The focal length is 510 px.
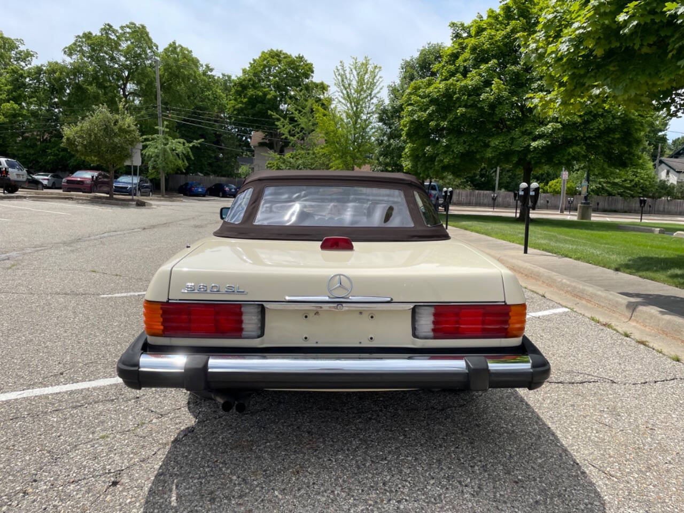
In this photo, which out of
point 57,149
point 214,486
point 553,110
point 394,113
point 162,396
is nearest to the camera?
point 214,486

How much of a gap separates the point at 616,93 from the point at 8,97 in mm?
55755

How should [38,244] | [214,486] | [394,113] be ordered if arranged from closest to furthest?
[214,486] < [38,244] < [394,113]

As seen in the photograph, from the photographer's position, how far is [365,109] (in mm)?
27672

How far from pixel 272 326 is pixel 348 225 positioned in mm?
1175

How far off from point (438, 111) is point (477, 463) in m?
23.1

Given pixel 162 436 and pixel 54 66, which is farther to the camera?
pixel 54 66

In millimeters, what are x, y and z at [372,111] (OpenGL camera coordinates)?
(1650, 7929, -27891)

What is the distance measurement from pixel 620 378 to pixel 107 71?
49148 mm

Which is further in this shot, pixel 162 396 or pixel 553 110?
pixel 553 110

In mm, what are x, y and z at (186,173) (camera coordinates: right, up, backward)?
(-17771, 9419, -58219)

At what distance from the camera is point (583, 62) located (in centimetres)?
679

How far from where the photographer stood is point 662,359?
180 inches

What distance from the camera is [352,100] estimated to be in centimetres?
2733

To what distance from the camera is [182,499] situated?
2322mm

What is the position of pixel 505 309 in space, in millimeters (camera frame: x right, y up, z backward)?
(826, -268, -2574)

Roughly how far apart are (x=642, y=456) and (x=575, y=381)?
1.12 metres

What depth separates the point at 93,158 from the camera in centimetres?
2697

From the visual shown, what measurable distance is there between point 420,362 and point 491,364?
1.19ft

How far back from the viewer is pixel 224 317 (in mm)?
2500

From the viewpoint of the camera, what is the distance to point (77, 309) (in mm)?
5668

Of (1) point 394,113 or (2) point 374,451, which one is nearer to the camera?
(2) point 374,451

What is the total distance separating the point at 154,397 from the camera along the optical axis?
345cm
